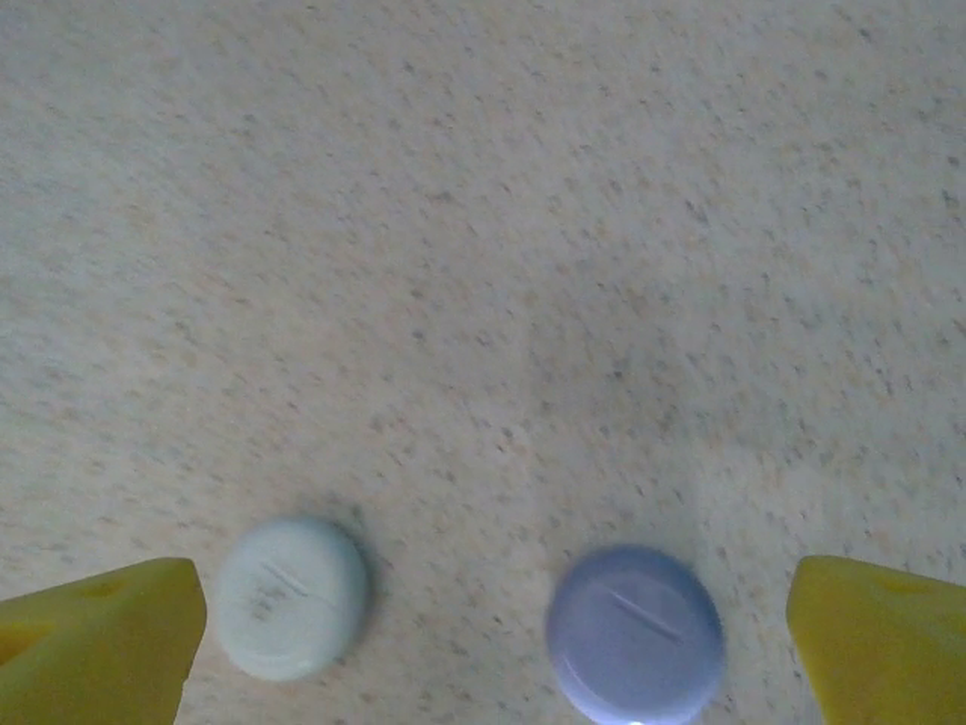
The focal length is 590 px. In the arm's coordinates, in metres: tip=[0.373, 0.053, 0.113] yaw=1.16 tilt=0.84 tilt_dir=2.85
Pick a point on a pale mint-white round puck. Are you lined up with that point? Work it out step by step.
Pale mint-white round puck: pixel (292, 595)
Where the gripper would land if lowered straight down: (539, 594)
Gap right in the picture ≈ -0.076 m
Gap up in the picture ≈ 0.000 m
Picture right, in the arm's axes = (cos(yaw), sin(yaw)) = (cos(1.16), sin(1.16)) = (0.399, 0.917)
Picture up, in the arm's axes = (-sin(yaw), cos(yaw)) = (-0.917, 0.399)
Move = gap right × picture right + gap up × picture up = -0.076 × (0.399, 0.917) + 0.000 × (-0.917, 0.399) = (-0.030, -0.070) m
New position = tip + move = (0.373, 0.053) + (-0.030, -0.070) = (0.343, -0.017) m
Length of the move = √((-0.030)² + (-0.070)²) = 0.076 m
Lined up (within 0.02 m)? 0.076 ≥ 0.02, so no
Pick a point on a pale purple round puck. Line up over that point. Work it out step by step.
Pale purple round puck: pixel (634, 632)
Where the gripper would land if lowered straight down: (539, 594)
Gap right in the picture ≈ 0.027 m
Gap up in the picture ≈ -0.010 m
Picture right, in the arm's axes = (cos(yaw), sin(yaw)) = (cos(1.16), sin(1.16)) = (0.399, 0.917)
Picture up, in the arm's axes = (-sin(yaw), cos(yaw)) = (-0.917, 0.399)
Move = gap right × picture right + gap up × picture up = 0.027 × (0.399, 0.917) + (-0.010) × (-0.917, 0.399) = (0.020, 0.021) m
New position = tip + move = (0.373, 0.053) + (0.020, 0.021) = (0.393, 0.074) m
Length of the move = √(0.020² + 0.021²) = 0.029 m
Lined up to begin with (within 0.02 m)? 0.029 ≥ 0.02, so no
